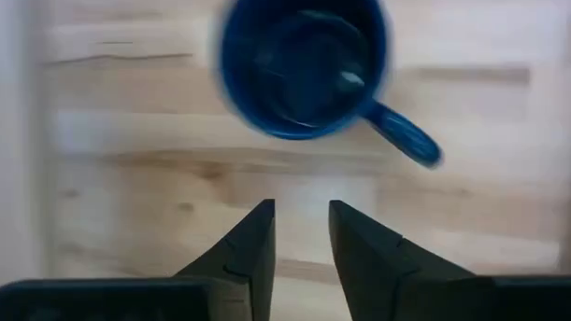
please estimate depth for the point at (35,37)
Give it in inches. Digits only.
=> 12.6
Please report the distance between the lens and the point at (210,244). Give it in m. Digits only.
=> 0.304
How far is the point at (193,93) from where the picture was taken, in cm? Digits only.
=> 28.7
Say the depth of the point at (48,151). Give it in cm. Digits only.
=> 33.5
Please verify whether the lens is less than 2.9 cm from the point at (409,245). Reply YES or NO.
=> NO
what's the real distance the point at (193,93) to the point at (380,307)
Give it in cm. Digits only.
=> 26.3
